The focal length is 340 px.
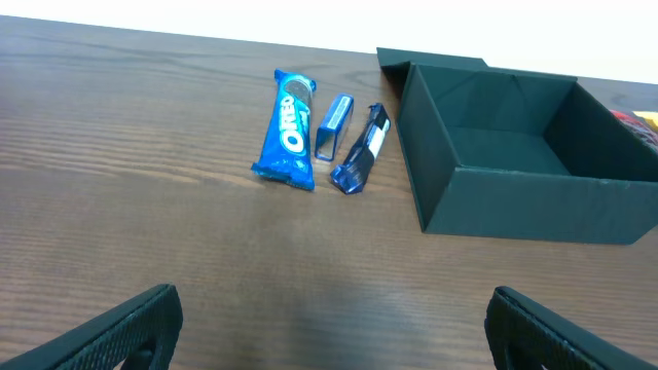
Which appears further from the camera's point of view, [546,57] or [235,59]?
[546,57]

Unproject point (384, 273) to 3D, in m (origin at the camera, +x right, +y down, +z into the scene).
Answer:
(0.042, 0.071, 0.268)

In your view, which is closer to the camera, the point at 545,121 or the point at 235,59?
the point at 545,121

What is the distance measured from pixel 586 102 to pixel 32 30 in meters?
0.78

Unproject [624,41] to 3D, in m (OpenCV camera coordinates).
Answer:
(0.528, -0.261, 0.597)

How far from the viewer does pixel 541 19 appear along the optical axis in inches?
22.60

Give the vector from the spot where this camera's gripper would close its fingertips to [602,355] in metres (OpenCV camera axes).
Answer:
(0.049, -0.004, -0.036)

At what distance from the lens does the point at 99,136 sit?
0.35 meters

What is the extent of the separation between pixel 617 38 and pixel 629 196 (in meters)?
0.51

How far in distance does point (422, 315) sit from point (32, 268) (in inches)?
11.27

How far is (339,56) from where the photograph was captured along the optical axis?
562 millimetres

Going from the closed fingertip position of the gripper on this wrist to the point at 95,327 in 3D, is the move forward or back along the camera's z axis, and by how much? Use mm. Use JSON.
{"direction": "back", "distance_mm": 29}

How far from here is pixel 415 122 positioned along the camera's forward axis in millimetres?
353

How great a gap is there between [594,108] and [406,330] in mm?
327

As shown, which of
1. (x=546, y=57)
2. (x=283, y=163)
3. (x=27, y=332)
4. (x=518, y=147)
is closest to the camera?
(x=27, y=332)

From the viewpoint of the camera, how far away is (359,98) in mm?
464

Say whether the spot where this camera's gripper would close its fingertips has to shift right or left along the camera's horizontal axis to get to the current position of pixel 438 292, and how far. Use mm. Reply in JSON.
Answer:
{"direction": "right", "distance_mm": 84}

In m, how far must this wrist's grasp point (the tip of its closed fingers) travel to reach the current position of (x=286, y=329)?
0.15

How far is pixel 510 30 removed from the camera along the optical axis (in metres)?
0.59

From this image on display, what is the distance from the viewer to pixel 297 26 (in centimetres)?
58.6

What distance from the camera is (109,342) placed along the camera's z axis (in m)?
0.07

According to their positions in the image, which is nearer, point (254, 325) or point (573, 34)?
point (254, 325)

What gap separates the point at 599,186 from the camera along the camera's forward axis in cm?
25.4

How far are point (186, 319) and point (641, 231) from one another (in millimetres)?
387

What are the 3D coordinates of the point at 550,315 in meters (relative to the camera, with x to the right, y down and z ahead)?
(0.049, 0.029, 0.075)

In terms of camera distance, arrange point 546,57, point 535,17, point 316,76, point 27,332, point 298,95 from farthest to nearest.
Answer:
point 546,57 > point 535,17 > point 316,76 > point 298,95 > point 27,332

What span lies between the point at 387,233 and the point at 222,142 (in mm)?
203
